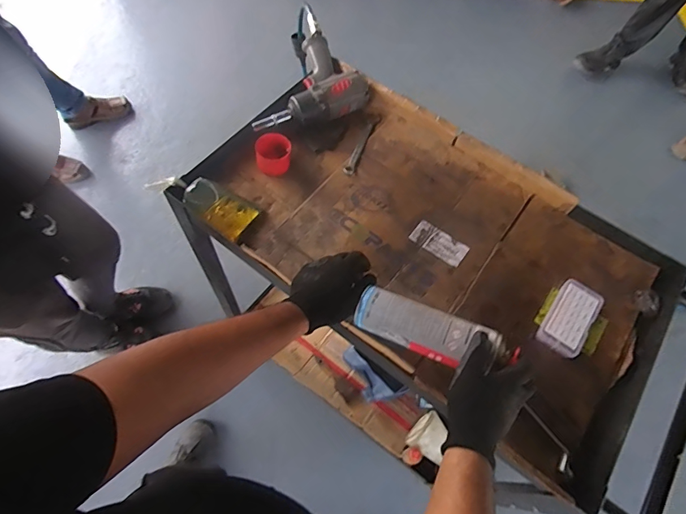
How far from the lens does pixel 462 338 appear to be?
57.1 centimetres

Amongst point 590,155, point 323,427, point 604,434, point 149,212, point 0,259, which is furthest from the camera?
point 590,155

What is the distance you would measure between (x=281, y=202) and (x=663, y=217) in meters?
2.121

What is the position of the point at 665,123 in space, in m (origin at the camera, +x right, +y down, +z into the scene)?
(1.588, -0.658, 2.121)

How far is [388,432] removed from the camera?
4.391ft

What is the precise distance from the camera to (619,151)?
2.188m

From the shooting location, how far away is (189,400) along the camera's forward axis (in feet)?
1.437

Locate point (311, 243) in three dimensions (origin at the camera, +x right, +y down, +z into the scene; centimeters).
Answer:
(-5.7, -2.4, 76.1)

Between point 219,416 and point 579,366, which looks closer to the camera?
point 579,366

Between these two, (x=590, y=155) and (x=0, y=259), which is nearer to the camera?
(x=0, y=259)

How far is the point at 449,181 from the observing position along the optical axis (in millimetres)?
846

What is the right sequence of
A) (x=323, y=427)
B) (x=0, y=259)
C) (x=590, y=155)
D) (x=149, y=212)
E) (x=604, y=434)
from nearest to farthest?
(x=604, y=434) → (x=0, y=259) → (x=323, y=427) → (x=149, y=212) → (x=590, y=155)

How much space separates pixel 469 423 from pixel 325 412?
0.939m

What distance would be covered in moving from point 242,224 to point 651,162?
2.220 m

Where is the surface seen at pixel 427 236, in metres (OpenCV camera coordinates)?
(0.155, -0.038, 0.790)

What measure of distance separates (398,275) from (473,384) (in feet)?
0.854

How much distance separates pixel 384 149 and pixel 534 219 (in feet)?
1.049

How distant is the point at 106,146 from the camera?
6.565 ft

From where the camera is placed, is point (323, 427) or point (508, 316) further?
point (323, 427)

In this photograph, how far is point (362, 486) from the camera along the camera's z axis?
4.263 feet

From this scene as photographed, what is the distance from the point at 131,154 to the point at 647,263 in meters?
1.943

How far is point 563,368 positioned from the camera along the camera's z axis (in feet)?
2.265

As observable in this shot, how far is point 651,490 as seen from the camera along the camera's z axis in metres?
0.619
